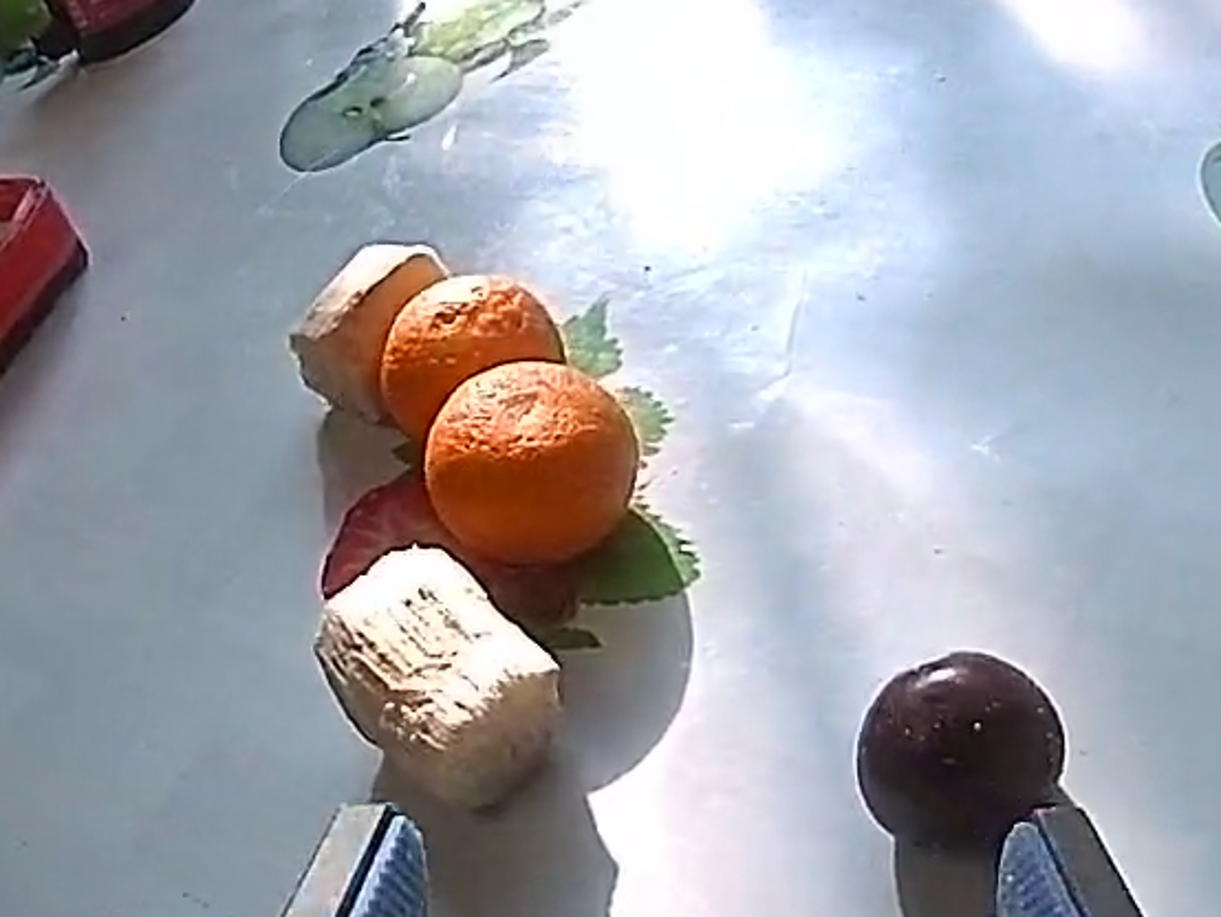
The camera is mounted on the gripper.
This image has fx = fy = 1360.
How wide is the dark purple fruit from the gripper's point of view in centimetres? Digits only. 3
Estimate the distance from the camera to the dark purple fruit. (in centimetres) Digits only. 17
